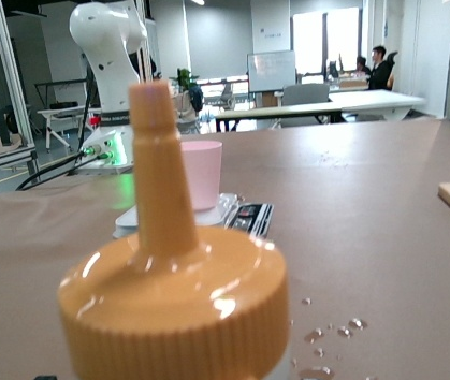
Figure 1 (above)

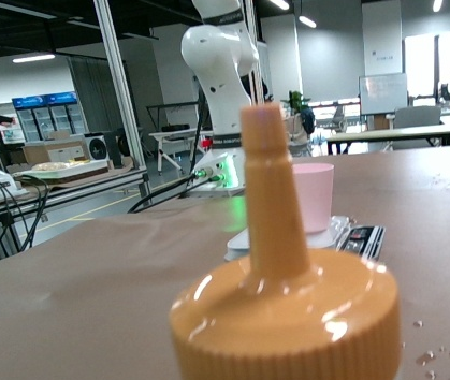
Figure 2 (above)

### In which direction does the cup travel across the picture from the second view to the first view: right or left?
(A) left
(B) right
A

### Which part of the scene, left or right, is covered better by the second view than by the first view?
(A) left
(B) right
A

